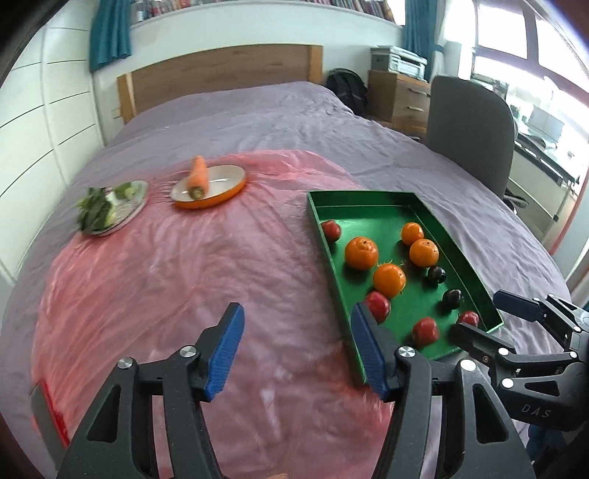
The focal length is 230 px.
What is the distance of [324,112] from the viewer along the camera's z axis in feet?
3.37

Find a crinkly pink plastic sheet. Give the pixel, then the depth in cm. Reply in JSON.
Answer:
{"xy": [155, 280], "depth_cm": 27.8}

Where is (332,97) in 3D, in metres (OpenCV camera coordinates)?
(0.240, -0.977, 1.215)

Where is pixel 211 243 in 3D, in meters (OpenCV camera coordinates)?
(-0.125, -0.008, 0.325)

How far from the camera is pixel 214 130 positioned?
777 mm

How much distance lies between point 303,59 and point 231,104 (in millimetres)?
769

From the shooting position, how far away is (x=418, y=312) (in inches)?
9.69

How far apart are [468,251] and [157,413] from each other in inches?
19.92

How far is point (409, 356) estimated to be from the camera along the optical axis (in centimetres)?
7.1

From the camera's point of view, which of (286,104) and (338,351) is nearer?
(338,351)

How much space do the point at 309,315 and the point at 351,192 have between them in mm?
236

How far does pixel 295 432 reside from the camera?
0.507ft

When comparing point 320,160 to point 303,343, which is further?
point 320,160

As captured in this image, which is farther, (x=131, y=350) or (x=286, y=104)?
(x=286, y=104)

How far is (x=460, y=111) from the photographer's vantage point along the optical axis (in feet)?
1.68

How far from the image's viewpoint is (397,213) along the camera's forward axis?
1.287 feet

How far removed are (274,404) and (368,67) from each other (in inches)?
86.95

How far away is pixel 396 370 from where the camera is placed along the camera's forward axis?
0.07m
